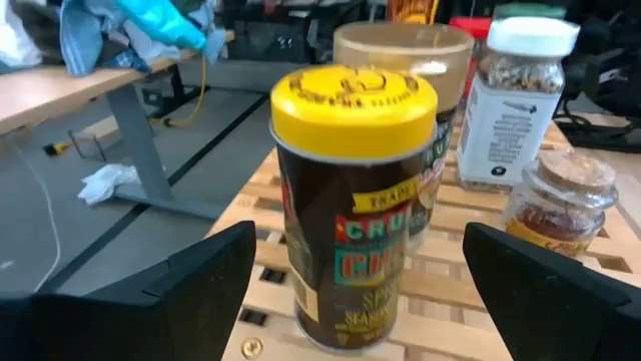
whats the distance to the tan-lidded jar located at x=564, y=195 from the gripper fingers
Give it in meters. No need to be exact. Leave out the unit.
0.11
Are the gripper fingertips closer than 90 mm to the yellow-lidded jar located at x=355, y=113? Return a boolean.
True
